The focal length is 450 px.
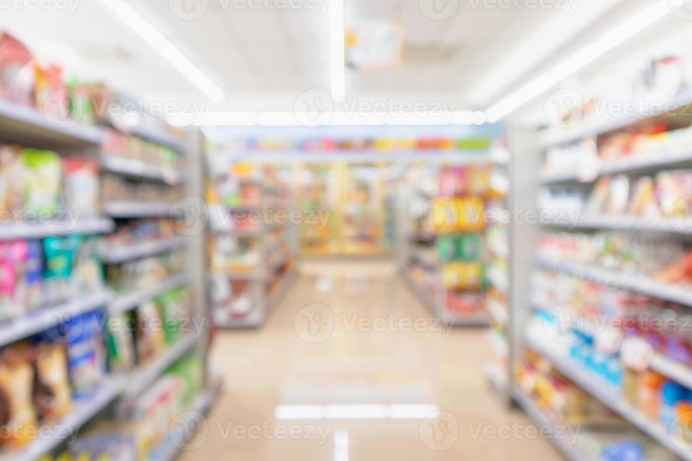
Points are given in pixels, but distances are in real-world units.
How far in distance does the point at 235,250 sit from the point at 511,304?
3.58 metres

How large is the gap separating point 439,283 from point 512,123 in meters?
2.85

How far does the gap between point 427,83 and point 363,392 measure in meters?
6.80

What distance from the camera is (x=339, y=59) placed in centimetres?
666

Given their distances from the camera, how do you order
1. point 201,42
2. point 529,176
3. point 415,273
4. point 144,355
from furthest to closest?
point 415,273 > point 201,42 > point 529,176 > point 144,355

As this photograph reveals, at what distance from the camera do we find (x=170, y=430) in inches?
102

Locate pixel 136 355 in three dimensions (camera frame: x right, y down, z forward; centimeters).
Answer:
(-115, 69, 248)

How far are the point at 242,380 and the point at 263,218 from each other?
266cm

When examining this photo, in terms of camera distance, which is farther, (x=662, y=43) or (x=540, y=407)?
(x=662, y=43)

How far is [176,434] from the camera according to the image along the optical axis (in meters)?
2.64

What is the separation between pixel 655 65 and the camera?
6.75 feet

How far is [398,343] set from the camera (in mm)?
4816

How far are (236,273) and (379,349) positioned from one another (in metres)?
2.01

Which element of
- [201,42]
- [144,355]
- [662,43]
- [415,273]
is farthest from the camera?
[415,273]

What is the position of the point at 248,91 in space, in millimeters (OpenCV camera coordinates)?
(-1971, -2817, 9109)

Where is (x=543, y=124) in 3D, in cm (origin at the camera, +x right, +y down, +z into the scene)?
(142, -76, 325)

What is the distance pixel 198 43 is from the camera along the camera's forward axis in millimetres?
6254

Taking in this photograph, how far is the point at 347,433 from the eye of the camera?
9.46 ft

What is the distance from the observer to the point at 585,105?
2666 mm

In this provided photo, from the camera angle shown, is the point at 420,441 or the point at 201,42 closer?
the point at 420,441

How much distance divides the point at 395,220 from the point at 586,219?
8207 millimetres

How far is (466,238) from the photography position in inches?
218

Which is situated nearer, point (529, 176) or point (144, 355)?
point (144, 355)
